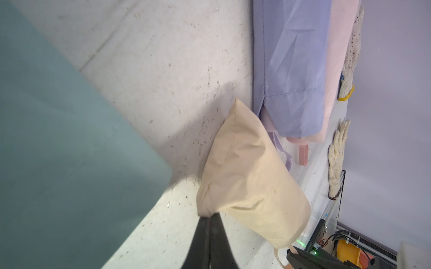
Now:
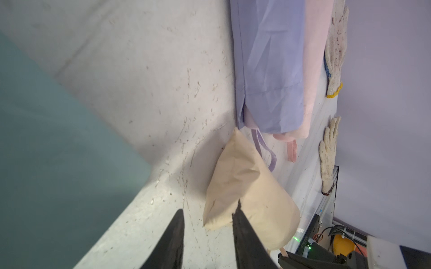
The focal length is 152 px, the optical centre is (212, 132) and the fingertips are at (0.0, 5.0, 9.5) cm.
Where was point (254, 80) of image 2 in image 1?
[276, 81]
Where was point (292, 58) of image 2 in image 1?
[318, 59]
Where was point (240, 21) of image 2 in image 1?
[264, 19]
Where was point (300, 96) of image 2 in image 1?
[322, 99]
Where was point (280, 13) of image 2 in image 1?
[308, 12]
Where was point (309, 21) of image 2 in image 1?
[333, 21]
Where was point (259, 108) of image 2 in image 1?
[279, 110]
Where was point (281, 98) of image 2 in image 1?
[304, 100]
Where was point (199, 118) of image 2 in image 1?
[217, 119]
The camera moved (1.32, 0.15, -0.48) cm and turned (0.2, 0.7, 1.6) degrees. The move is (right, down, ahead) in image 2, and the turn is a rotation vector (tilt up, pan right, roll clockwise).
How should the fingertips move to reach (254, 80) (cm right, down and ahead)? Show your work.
Match in image 1: (276, 81)
Lens distortion: small
Without the rotation = (276, 81) rotated by (-0.2, -0.7, -1.6) degrees = (272, 80)
Shift in x = 272 - 254 = 18 px
Pixels from centre = 272 - 212 = 60 px
Depth = (focal length * move right - pixels from centre * move ahead) / shift = (152 * 1.32 - 60 * (-0.48)) / 18 = (200.64 - (-28.8)) / 18 = 229.44 / 18 = 12.7 cm
Right of the camera: about 3.6 cm
Down from the camera: about -4.1 cm
From the fingertips = (right, down, depth) - fingertips = (3.6, -4.1, 12.7) - (0.0, 5.0, 9.5) = (3.6, -9.1, 3.2) cm
Would closing now pinch that exact spot? no
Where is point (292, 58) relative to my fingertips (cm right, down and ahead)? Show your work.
Match in image 1: (318, 59)
Lens distortion: small
Without the rotation = (318, 59) rotated by (-0.2, -0.7, -1.6) degrees = (313, 57)
Shift in x = 313 - 292 = 21 px
Pixels from centre = 313 - 212 = 101 px
Depth = (focal length * move right - pixels from centre * move ahead) / shift = (152 * 1.32 - 101 * (-0.48)) / 21 = (200.64 - (-48.48)) / 21 = 249.12 / 21 = 11.9 cm
Right of the camera: about 6.3 cm
Down from the camera: about -5.5 cm
From the fingertips = (right, down, depth) - fingertips = (6.3, -5.5, 11.9) - (0.0, 5.0, 9.5) = (6.3, -10.5, 2.4) cm
Would closing now pinch that exact spot? no
